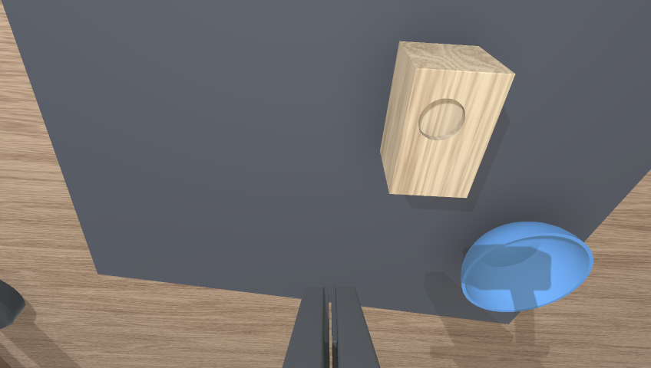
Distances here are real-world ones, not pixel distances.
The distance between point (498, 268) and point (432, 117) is 22 cm.
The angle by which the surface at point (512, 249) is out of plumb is 90 degrees.
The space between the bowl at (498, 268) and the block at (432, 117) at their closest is 7 cm.
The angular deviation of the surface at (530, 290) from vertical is 24 degrees.
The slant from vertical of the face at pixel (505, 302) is 15 degrees.
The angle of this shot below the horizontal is 53 degrees.
